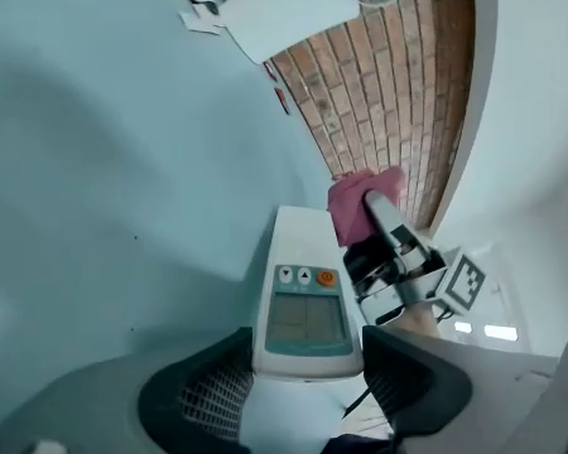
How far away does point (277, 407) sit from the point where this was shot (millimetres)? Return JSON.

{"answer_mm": 106}

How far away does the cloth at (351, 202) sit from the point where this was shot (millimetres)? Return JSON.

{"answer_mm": 216}

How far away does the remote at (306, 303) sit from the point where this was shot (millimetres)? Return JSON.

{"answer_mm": 98}

